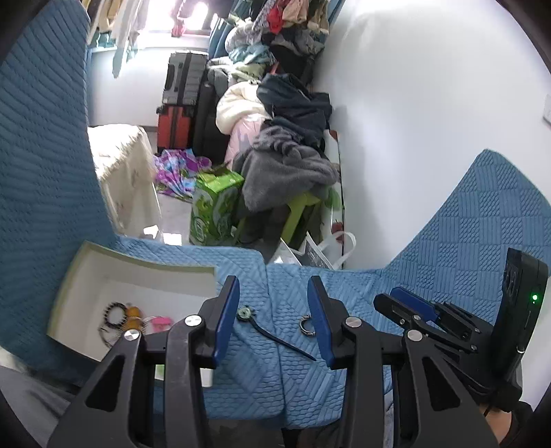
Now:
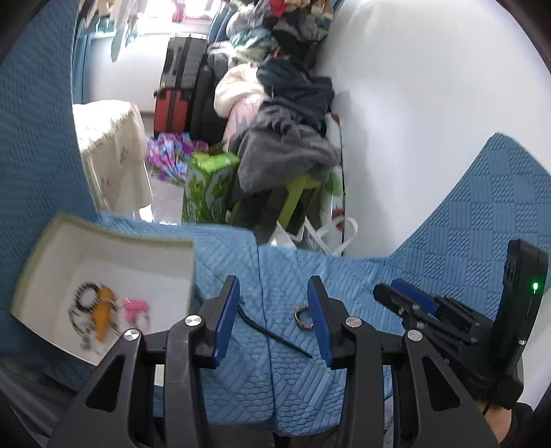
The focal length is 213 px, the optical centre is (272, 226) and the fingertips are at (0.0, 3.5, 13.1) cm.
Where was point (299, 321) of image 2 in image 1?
[303, 329]
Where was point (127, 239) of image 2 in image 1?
[150, 264]
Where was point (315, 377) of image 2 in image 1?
[318, 377]
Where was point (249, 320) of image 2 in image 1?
[260, 329]
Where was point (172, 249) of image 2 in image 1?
[192, 272]
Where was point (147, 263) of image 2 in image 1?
[168, 284]
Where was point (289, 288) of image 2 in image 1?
[294, 301]
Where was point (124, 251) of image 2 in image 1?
[146, 275]
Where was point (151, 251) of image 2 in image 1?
[172, 274]
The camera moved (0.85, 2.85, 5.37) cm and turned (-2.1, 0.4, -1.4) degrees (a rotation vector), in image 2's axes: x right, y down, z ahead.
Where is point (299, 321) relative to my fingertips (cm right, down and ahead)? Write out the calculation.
Match in image 1: (303, 329)
Lens distortion: small
With the camera's turn undone = (303, 329) rotated by (2.1, -0.4, 1.4) degrees = (299, 320)
Parallax in y = 320 - 321 = -1 px, too small to triangulate
Depth by eye ≈ 32.5 cm
Right of the camera ≈ 4.3 cm
Down from the camera ≈ 15.7 cm
From the fingertips = (right, down, depth) - fingertips = (4.3, 15.7, 32.5) - (0.0, 3.5, 13.1) = (4.3, 12.2, 19.4) cm
Would the fingertips close on that exact spot? no
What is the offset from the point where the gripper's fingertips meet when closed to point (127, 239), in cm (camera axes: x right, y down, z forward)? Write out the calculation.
Match in image 1: (150, 264)
Lens distortion: too large to triangulate
Depth by eye ≈ 23.1 cm
Right of the camera ≈ -19.1 cm
Down from the camera ≈ 1.6 cm
From the fingertips = (right, down, depth) - fingertips = (-19.1, 1.6, 23.1) - (0.0, 3.5, 13.1) = (-19.1, -1.9, 10.0) cm
Would the fingertips close on that exact spot? no
